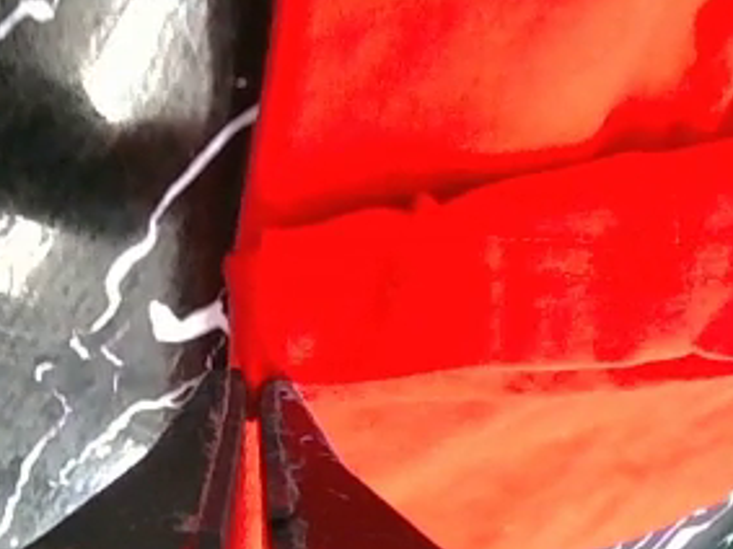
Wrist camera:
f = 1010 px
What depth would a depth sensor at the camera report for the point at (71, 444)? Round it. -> approx. 17 cm
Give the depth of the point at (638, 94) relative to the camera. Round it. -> approx. 18 cm
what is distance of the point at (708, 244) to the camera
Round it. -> approx. 20 cm
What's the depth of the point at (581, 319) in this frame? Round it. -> approx. 19 cm
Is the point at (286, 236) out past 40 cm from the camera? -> no
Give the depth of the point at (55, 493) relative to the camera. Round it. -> approx. 18 cm
